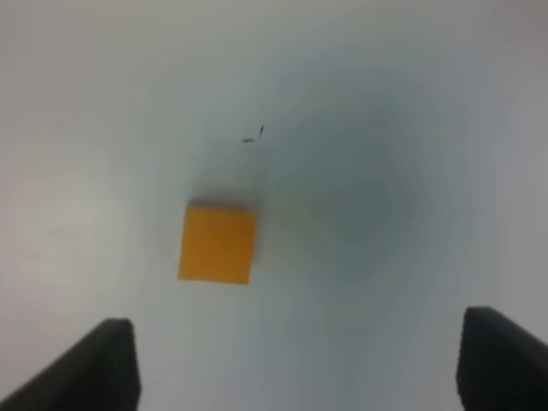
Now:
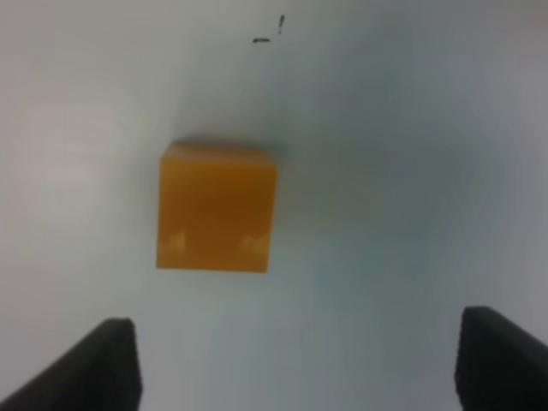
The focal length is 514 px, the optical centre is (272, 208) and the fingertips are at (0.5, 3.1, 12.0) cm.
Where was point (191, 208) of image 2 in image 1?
[203, 240]
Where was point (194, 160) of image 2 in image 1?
[206, 210]
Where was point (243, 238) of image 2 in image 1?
[234, 261]
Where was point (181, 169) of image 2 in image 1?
[199, 215]
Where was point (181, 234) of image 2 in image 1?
[196, 256]
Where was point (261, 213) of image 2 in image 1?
[246, 245]
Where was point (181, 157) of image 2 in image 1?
[198, 208]
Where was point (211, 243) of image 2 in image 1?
[214, 263]
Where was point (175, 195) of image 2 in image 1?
[193, 231]
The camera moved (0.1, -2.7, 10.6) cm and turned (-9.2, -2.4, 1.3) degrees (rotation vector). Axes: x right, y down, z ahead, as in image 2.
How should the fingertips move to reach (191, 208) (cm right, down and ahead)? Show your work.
Match in image 1: (203, 240)
Lens distortion: small
With the camera's turn undone = (203, 240) rotated by (9.2, 2.4, -1.3) degrees = (225, 159)
Parallax in y = 159 - 208 = -49 px
Pixels from centre = 159 - 208 = -49 px
Depth = (focal length · move down - pixels from centre · move ahead) / parallax = (514 · (-2.7) - (-49) · 10.6) / (-49) = (-1387.8 - (-519.4)) / (-49) = -868.4 / (-49) = 17.7 cm
Right of the camera = (x - centre x) · depth / focal length = (191 - 272) · 17.7 / 514 = -2.8 cm
Down from the camera = (y - centre y) · depth / focal length = (208 - 208) · 17.7 / 514 = 0.0 cm
Offset = (right, down, depth) - fingertips = (-2.8, 0.0, 17.7) - (0.5, 3.1, 12.0) = (-3.3, -3.1, 5.7) cm
Is that point where the fingertips would close? no
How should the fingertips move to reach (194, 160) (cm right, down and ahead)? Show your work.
Match in image 1: (206, 210)
Lens distortion: small
With the camera's turn undone = (206, 210) rotated by (9.2, 2.4, -1.3) degrees = (226, 128)
Parallax in x = 226 - 194 = 32 px
Pixels from centre = 226 - 272 = -46 px
Depth = (focal length · move right - pixels from centre · move ahead) / parallax = (514 · 0.1 - (-46) · 10.6) / 32 = (51.4 - (-487.6)) / 32 = 539 / 32 = 16.8 cm
Right of the camera = (x - centre x) · depth / focal length = (194 - 272) · 16.8 / 514 = -2.5 cm
Down from the camera = (y - centre y) · depth / focal length = (160 - 208) · 16.8 / 514 = -1.6 cm
Offset = (right, down, depth) - fingertips = (-2.5, -1.6, 16.8) - (0.5, 3.1, 12.0) = (-3.0, -4.7, 4.8) cm
Is that point where the fingertips would close? no
